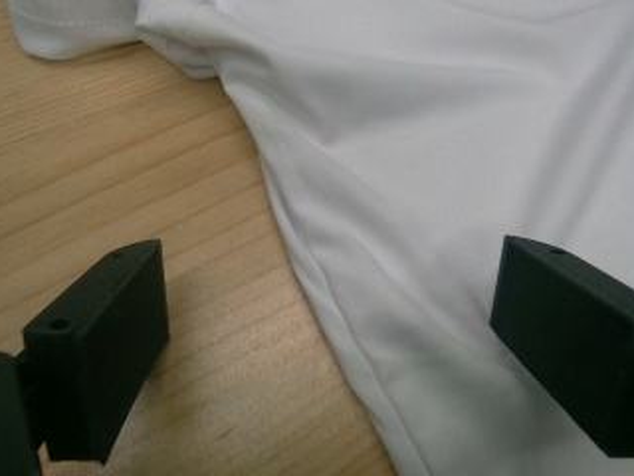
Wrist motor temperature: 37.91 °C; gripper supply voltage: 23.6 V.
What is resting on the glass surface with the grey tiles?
The surface is not tiled glass but has a light wood-grain appearance, and a white garment is resting on it.

So how far away from us is the point at [476, 413] in this picture in inches?
It's about 3.9 inches away.

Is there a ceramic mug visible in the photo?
No, there is not.

How far does the worktop at [64, 169] lie from the point of view of this shot in inches?
4.6 inches, roughly.

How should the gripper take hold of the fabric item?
It should pinch a raised fold or edge gently and lift slowly to avoid snagging or stretching the fabric.

Determine the distance from the point at [476, 413] to the point at [115, 235]. (in inches)
Somewhere around 3.9 inches.

the depth at the T-shirt at [500, 169] in inches?
It's roughly 5.1 inches from the lens.

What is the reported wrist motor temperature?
The reported wrist motor temperature is 37.91 °C.

